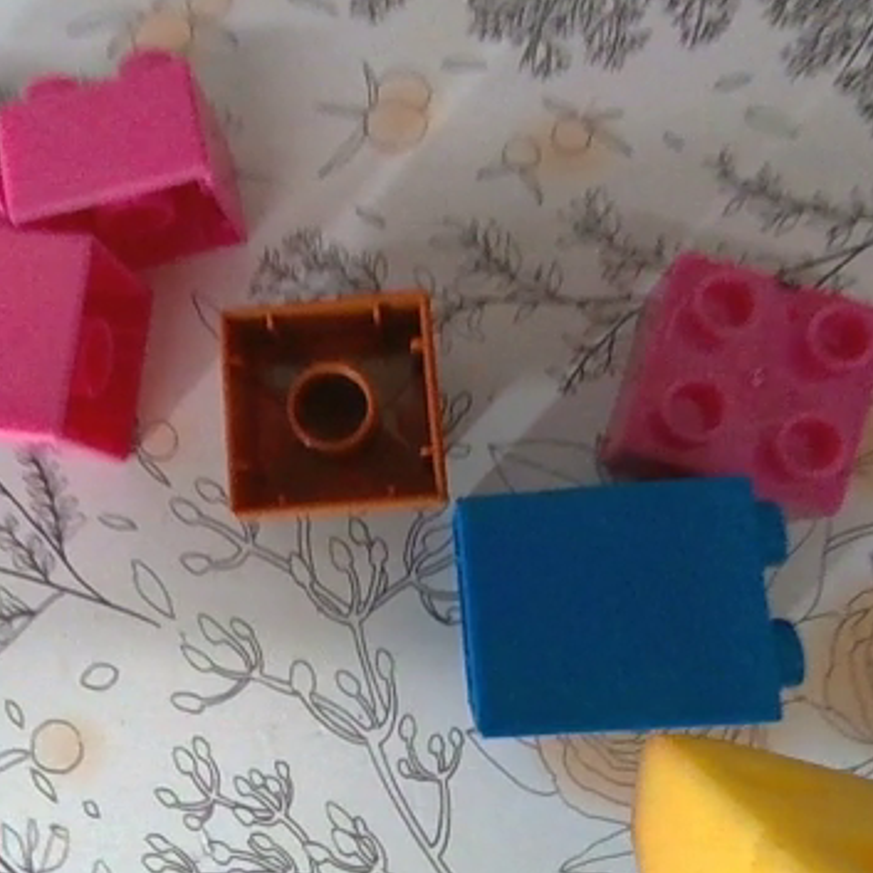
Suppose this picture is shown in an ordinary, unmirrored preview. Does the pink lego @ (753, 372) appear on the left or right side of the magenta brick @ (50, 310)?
right
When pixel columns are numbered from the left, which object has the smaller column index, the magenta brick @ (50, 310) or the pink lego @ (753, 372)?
the magenta brick
